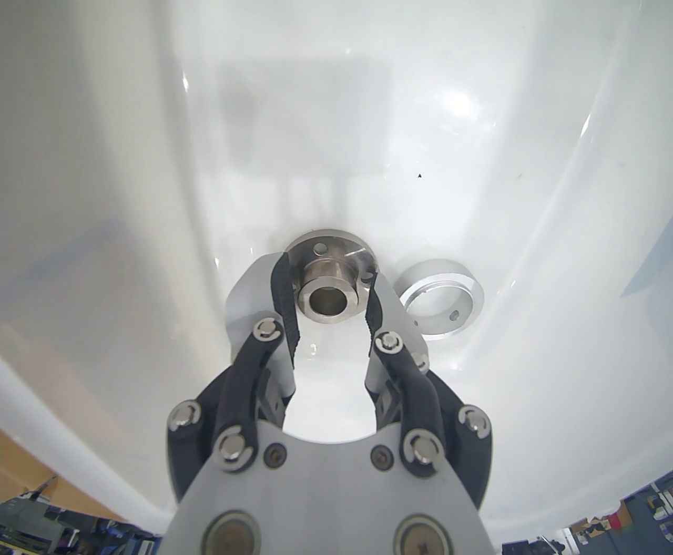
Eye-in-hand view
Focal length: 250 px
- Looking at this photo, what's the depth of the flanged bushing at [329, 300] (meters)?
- around 0.125 m
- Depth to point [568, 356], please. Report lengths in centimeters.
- around 17.8 cm
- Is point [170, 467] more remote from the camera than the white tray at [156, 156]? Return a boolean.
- false
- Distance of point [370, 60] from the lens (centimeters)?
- around 8.9 cm
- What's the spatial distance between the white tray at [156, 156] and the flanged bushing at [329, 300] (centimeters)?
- around 10.1 cm
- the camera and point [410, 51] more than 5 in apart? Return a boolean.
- false
